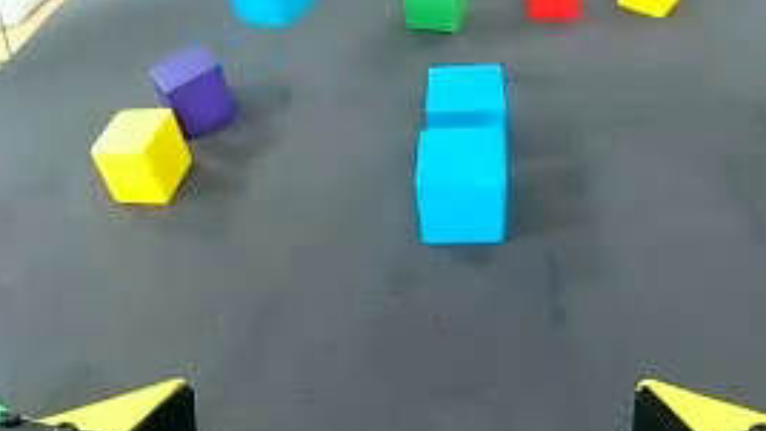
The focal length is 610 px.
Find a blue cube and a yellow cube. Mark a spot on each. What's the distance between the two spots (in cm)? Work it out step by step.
Blue cube: pixel (458, 158), depth ≈ 20.6 cm
Yellow cube: pixel (141, 155), depth ≈ 22.6 cm
Offset across the image ≈ 12.7 cm
Depth offset = 22.6 - 20.6 = 2.0 cm
Distance = √(offset across the image² + depth offset²) = √(12.7² + 2.0²) = 12.9 cm
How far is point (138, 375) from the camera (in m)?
0.182
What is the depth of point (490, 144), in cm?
21.0
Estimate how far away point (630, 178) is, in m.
0.235
